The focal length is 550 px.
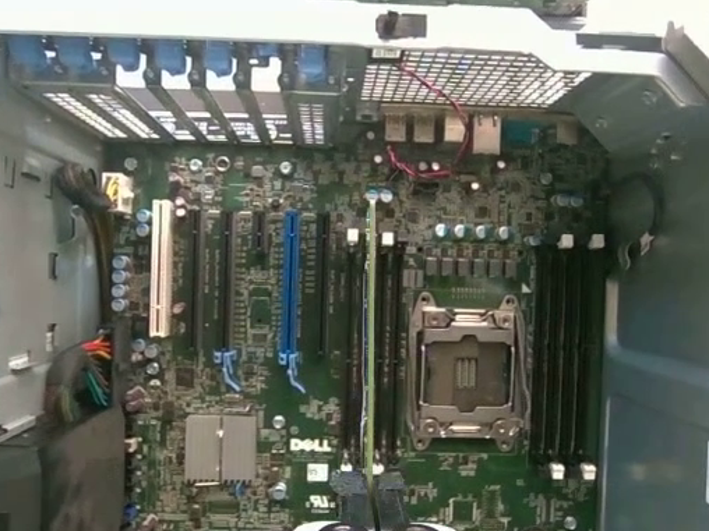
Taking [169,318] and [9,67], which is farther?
[169,318]

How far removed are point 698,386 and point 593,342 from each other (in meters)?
0.092

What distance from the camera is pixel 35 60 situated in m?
0.238

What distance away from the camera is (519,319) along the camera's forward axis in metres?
0.360

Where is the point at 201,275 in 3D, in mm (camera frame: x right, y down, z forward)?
(-97, 6, 346)

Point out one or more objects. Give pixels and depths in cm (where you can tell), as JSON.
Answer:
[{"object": "motherboard", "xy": [246, 363], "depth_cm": 35.2}, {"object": "ram", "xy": [371, 349]}, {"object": "empty processor socket", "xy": [466, 368], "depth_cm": 35.7}]

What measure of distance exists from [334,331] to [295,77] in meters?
0.166

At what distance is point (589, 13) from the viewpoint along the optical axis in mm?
330

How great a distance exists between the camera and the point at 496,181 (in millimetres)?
363

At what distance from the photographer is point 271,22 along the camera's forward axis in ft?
0.682

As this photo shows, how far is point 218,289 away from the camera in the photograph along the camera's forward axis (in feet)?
1.151

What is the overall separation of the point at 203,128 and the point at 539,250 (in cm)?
22.4

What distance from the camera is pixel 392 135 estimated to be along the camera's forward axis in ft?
1.131

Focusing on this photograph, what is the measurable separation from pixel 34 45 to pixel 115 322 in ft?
0.534

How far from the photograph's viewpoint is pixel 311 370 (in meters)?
0.354

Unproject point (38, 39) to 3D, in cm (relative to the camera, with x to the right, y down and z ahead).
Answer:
(-13.5, -9.7, 23.3)

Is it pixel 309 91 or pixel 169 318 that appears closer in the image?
pixel 309 91

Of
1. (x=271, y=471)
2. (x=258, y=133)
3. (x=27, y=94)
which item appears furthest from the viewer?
(x=271, y=471)
